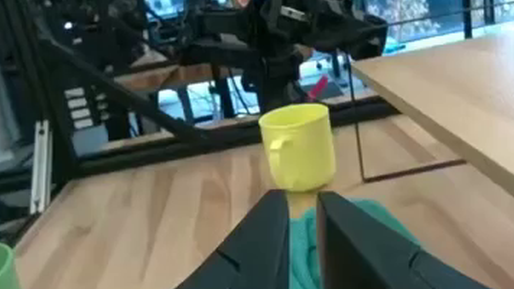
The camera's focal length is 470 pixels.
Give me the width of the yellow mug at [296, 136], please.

0.080 metres.

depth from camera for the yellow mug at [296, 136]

0.543 metres.

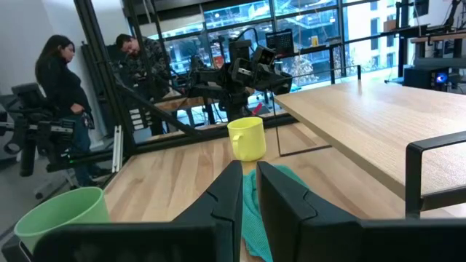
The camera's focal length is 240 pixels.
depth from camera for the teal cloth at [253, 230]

0.313 metres.

